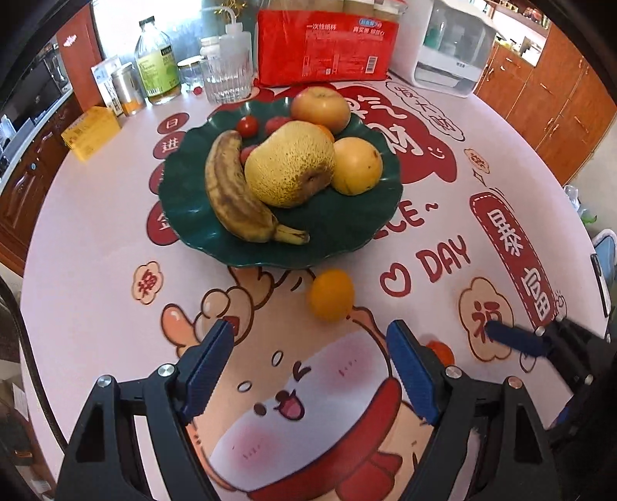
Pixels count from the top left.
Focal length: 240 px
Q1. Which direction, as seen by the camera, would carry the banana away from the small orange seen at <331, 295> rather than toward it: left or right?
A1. Left

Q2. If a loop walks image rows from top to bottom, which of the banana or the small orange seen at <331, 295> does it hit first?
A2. The banana

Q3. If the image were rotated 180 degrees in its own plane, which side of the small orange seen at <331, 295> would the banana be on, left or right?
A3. Right

